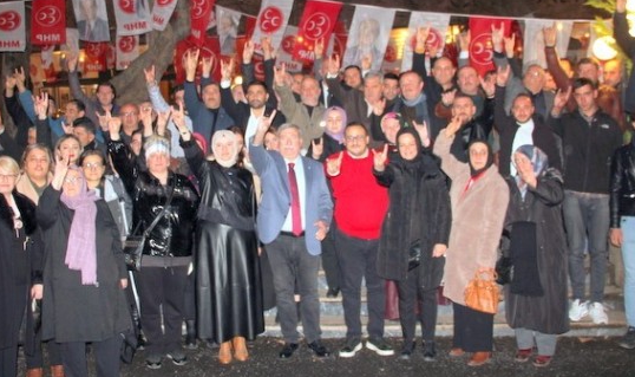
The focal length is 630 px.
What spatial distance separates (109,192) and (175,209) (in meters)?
0.69

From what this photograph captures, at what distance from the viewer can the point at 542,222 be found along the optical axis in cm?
564

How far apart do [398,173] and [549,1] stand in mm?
15035

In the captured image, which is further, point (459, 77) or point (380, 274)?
point (459, 77)

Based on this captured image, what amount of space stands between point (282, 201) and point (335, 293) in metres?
1.69

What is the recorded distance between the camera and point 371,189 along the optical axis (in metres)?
5.89

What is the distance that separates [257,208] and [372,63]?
453 cm

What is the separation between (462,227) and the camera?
5.68 meters

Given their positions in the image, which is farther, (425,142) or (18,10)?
(18,10)

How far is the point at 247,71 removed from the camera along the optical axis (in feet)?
24.5

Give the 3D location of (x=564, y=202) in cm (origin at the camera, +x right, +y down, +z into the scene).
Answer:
(255, 15, 658)

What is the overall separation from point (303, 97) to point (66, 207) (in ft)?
10.9

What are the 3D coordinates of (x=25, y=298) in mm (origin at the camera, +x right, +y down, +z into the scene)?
(-2319, 871, 4874)

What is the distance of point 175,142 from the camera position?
7.22 meters

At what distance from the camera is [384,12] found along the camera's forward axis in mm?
9673

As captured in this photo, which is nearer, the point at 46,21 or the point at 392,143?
the point at 392,143

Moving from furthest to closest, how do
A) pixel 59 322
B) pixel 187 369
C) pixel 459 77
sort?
pixel 459 77
pixel 187 369
pixel 59 322

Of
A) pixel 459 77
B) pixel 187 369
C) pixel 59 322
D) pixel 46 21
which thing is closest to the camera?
pixel 59 322

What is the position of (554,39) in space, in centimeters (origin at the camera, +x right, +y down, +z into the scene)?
(275, -173, 744)

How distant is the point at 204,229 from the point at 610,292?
461 cm

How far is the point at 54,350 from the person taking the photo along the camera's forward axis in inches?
210

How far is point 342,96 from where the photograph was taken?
298 inches

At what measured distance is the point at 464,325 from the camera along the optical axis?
5798 mm
